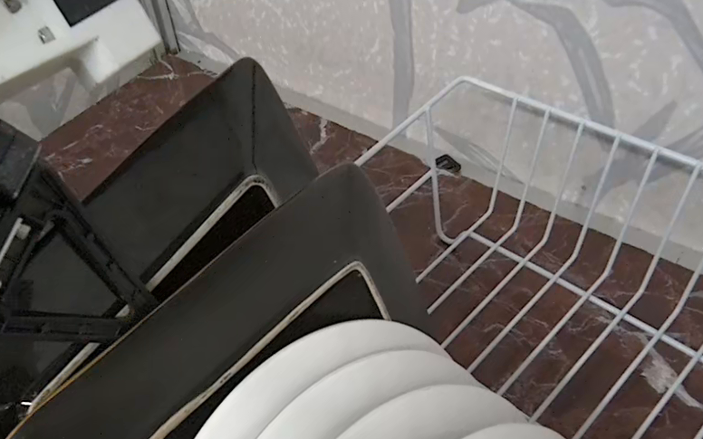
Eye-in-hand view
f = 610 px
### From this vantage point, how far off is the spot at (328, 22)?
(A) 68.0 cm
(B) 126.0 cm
(A)

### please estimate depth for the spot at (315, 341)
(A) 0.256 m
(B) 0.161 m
(A)

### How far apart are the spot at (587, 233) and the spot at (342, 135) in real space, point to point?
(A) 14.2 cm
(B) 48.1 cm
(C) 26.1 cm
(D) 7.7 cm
(C)

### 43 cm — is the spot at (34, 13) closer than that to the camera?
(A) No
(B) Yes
(B)

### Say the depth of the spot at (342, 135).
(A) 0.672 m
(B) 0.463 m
(A)

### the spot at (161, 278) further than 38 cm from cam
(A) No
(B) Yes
(A)

